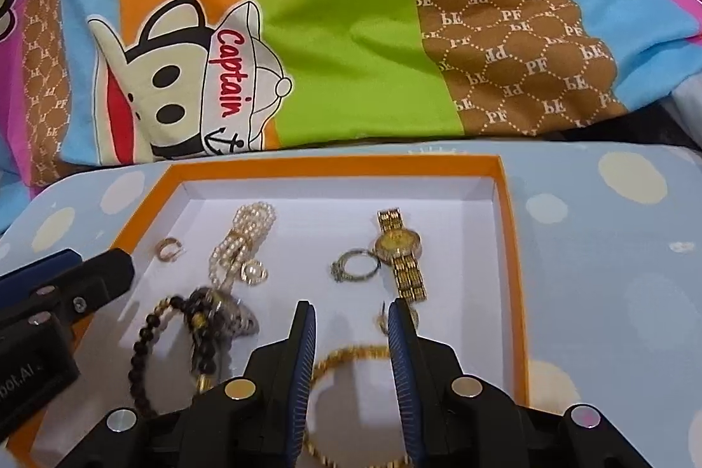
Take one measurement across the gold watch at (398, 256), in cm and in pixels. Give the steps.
Actual size ≈ 2.0 cm
Opposite edges: (378, 258), (420, 254)
Size in pixels = √((420 - 378)² + (258 - 254)²) = 42 px
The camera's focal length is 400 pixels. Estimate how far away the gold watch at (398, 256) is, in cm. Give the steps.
Distance = focal length × actual size / size in pixels = 400 × 2.0 / 42 = 19.0 cm
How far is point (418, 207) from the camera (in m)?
0.22
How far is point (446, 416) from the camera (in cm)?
7.2
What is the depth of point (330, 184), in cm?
22.9
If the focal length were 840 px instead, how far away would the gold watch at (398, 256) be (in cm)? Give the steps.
Distance = focal length × actual size / size in pixels = 840 × 2.0 / 42 = 40.0 cm
